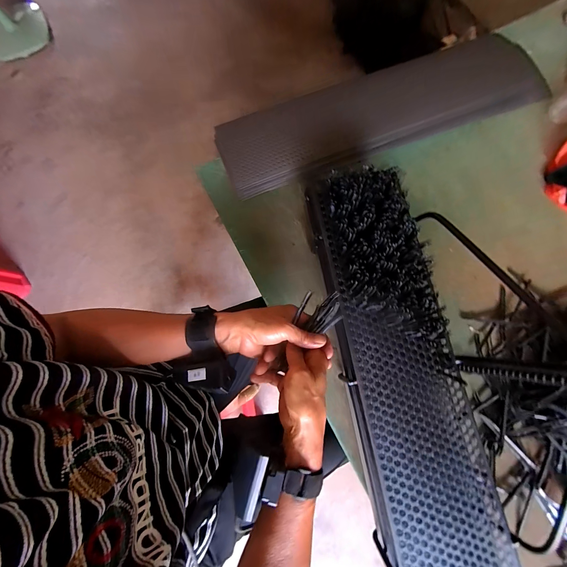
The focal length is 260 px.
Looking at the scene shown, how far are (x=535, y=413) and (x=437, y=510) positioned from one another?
0.222m

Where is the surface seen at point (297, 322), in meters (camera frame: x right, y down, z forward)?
(0.017, 0.049, 0.329)

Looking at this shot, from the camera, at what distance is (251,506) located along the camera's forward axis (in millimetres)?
243

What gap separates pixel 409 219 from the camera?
36.4 cm

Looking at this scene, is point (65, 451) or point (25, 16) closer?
point (65, 451)

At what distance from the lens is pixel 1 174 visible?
1.108 meters

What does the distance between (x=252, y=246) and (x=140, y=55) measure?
1339mm

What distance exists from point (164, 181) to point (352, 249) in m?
1.022

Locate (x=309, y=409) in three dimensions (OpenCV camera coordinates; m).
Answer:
(0.027, 0.128, 0.268)

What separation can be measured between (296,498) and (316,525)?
0.826 metres

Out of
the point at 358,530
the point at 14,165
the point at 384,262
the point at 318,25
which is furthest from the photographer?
the point at 318,25

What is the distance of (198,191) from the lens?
3.505 feet

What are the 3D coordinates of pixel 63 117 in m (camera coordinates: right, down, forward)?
(-0.922, -0.696, 1.104)

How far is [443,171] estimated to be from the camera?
509mm

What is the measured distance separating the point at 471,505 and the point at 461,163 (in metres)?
0.550

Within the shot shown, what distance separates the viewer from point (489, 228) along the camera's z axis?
49.4 cm

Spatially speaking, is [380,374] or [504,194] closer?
[380,374]

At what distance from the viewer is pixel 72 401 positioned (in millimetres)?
236

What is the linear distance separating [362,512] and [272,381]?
2.846 ft

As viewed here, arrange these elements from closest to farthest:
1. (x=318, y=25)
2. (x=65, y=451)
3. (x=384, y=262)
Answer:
(x=65, y=451) → (x=384, y=262) → (x=318, y=25)

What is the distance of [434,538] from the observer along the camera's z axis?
0.310 meters

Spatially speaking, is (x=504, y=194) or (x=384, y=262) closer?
(x=384, y=262)

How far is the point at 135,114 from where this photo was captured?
3.813ft
